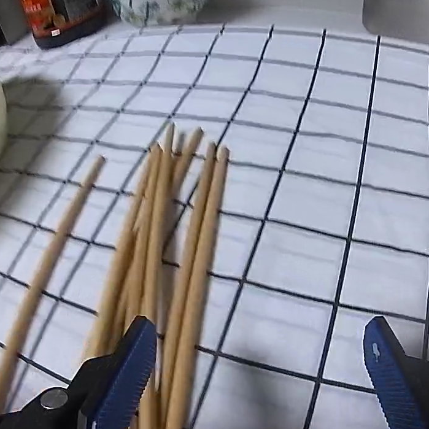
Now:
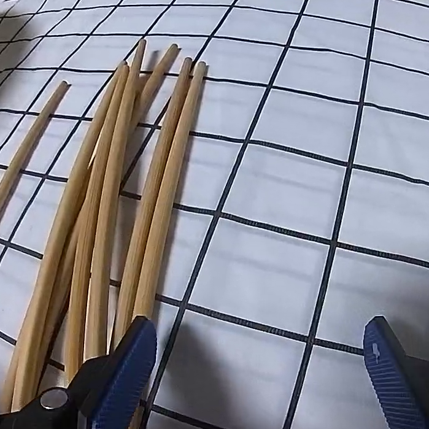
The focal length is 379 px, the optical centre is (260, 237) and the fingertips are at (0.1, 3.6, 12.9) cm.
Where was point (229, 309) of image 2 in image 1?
[255, 357]
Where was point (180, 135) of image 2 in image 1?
[210, 211]
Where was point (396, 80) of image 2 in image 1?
[389, 161]
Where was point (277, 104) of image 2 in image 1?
[289, 187]
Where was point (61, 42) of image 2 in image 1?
[94, 115]
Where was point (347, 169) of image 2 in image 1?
[347, 243]
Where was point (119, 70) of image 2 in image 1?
[152, 149]
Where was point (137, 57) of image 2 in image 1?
[168, 138]
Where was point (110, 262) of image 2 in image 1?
[156, 318]
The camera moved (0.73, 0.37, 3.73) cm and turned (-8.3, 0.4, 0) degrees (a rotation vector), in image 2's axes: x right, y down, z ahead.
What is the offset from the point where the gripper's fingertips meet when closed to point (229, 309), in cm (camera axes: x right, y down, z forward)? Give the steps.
Same point in image 1: (255, 357)
Lens distortion: small
With the camera's turn undone = (255, 357) rotated by (8.3, -0.4, 0) degrees = (253, 299)
Parallax in x = 253 - 229 = 24 px
Pixels from centre = 253 - 260 = -7 px
Depth = (focal length * move right - pixels from centre * move ahead) / parallax = (379 * 0.73 - (-7) * 3.73) / 24 = (276.67 - (-26.11)) / 24 = 302.78 / 24 = 12.6 cm
Right of the camera = (x - centre x) * depth / focal length = (229 - 260) * 12.6 / 379 = -1.0 cm
Down from the camera = (y - centre y) * depth / focal length = (309 - 237) * 12.6 / 379 = 2.4 cm
From the fingertips = (right, down, depth) - fingertips = (-1.0, 2.4, 12.6) - (0.1, 3.6, 12.9) = (-1.1, -1.2, -0.3) cm
Between the fingers? maybe
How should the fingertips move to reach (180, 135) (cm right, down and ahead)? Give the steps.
Same point in image 1: (210, 211)
Lens distortion: too large to triangulate
Depth by eye ≈ 16.4 cm
Right of the camera ≈ -3.6 cm
Down from the camera ≈ -4.6 cm
From the fingertips = (right, down, depth) - fingertips = (-3.6, -4.6, 16.4) - (0.1, 3.6, 12.9) = (-3.7, -8.2, 3.5) cm
Between the fingers? no
